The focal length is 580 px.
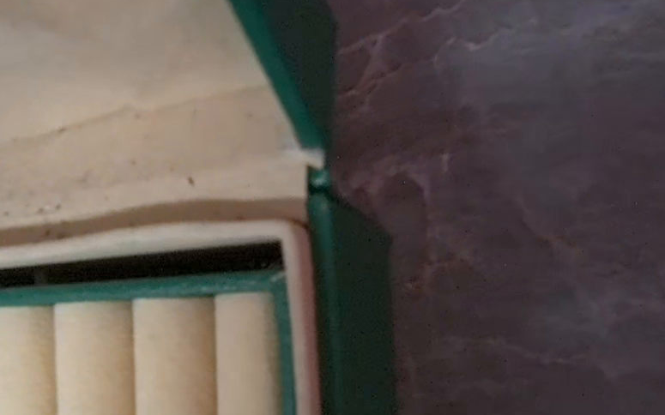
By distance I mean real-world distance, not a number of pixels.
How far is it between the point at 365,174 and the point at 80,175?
0.070 m

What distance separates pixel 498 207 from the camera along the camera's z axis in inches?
5.44

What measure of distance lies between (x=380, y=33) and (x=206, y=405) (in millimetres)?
96

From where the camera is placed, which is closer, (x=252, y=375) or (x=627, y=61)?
(x=252, y=375)

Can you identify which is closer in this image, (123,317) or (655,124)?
(123,317)

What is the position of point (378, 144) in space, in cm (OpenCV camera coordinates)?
(1.1, -1.4, 14.7)

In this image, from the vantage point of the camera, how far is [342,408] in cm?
8.8

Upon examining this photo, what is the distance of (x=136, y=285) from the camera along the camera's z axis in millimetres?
97

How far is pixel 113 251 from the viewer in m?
0.098

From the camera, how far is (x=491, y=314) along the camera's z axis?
0.444 ft

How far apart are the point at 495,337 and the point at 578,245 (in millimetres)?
26

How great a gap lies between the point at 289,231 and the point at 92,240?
3.5cm

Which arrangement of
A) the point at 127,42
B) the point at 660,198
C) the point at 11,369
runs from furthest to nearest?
the point at 660,198 → the point at 11,369 → the point at 127,42

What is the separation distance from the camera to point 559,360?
0.429 ft

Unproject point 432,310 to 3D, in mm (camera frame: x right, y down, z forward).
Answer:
(23, 24, 138)

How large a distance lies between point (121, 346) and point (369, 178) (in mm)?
73

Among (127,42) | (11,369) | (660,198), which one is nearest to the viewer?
(127,42)

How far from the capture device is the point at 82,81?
8.8 cm

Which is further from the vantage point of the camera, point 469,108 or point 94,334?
point 469,108

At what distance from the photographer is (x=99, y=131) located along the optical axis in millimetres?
98

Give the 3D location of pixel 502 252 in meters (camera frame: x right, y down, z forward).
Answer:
(0.039, 0.010, 0.137)

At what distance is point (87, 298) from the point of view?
3.90 inches
